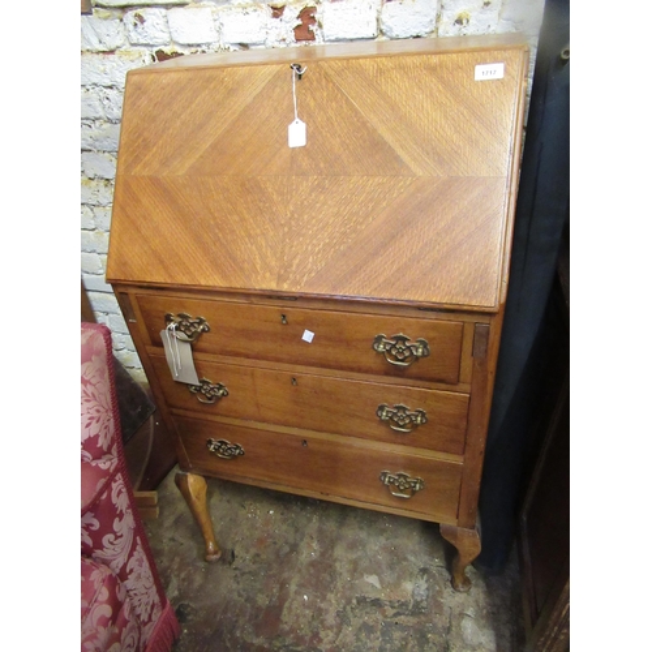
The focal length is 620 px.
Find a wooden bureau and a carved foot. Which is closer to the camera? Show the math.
Wooden bureau: at (326, 266), depth ≈ 107.3 cm
Carved foot: at (200, 510), depth ≈ 149.5 cm
Compare the depths: 107.3 < 149.5
Answer: wooden bureau
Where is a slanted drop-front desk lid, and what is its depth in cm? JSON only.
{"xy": [334, 189], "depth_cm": 108.6}
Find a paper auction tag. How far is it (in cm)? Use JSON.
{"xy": [179, 357], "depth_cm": 123.0}
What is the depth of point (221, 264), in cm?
112.6
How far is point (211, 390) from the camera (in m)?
1.267
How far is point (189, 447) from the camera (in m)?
1.410
